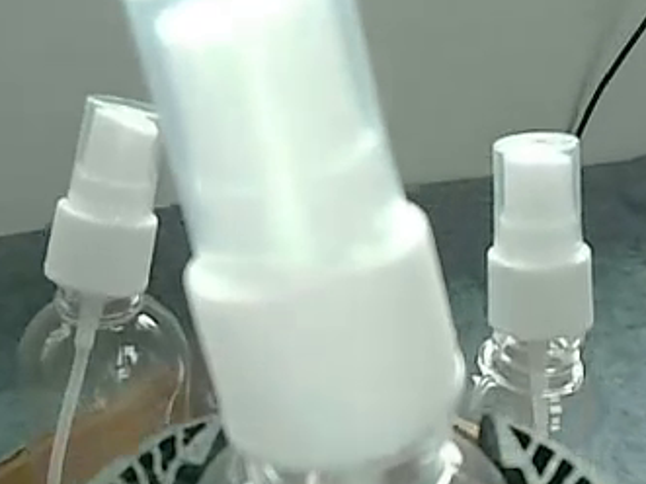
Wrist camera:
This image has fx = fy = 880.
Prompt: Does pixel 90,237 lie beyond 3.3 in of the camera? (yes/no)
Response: yes

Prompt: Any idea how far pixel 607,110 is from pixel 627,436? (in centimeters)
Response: around 26.3 cm

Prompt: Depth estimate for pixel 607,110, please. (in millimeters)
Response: around 530 mm

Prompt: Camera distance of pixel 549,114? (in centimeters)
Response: around 51.6 cm

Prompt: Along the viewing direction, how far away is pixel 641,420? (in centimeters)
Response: around 33.2 cm

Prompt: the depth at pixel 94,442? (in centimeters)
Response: around 21.7 cm

